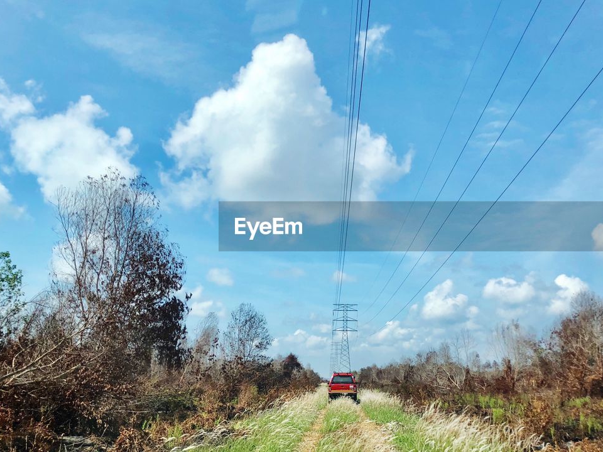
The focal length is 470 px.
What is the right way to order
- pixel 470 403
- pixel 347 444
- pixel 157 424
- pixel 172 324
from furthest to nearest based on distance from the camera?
1. pixel 172 324
2. pixel 470 403
3. pixel 157 424
4. pixel 347 444

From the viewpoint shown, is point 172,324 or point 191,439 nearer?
point 191,439

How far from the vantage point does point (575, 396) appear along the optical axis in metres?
23.1

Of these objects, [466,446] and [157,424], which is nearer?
[466,446]

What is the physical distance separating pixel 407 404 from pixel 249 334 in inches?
858

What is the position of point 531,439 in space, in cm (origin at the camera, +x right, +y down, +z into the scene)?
(602, 557, 1190)

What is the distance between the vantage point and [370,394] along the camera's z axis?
38726 mm

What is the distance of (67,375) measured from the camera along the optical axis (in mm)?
13555

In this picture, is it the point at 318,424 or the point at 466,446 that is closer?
the point at 466,446

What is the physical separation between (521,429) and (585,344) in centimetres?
2899

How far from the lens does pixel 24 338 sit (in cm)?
1406

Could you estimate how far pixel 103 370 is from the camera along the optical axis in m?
15.9

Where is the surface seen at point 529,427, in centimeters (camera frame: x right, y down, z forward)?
(626, 553, 1253)

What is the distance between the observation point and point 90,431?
48.3 ft

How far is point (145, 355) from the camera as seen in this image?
2794 centimetres

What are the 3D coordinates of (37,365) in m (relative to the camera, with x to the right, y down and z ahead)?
(-6.64, 3.52, 12.53)

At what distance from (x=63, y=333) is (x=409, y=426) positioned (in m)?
11.4

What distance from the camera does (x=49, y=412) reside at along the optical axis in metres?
13.0

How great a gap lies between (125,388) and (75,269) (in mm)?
9685

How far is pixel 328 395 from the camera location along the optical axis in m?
32.8

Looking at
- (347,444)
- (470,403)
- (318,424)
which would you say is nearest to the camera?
(347,444)

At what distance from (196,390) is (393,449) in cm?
2413

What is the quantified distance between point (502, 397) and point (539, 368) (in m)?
19.2
